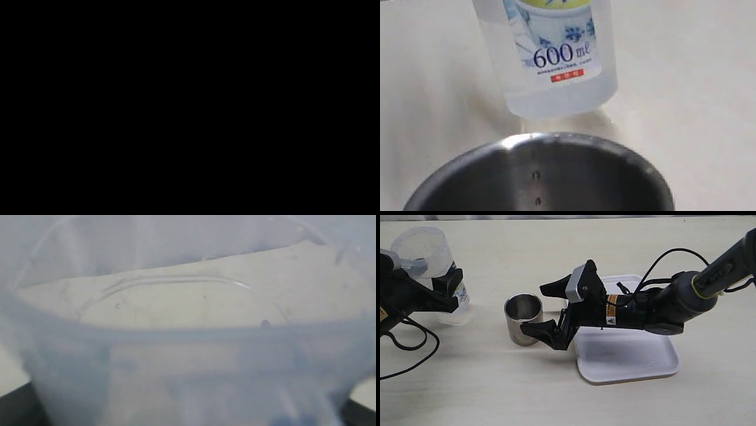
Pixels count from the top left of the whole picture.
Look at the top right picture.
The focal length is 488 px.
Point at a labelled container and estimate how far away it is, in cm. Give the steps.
Position in the image: (551, 38)
Endpoints: (487, 48), (611, 23)
Span in the image = sqrt((611 - 487)**2 + (48 - 23)**2) = 126 px
Real span ~ 6.2 cm
Distance = focal length * real span / span in the image = 488 * 6.2 / 126 = 24.0 cm
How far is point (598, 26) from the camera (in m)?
0.233
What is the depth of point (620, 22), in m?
0.445
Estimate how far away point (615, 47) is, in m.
0.403
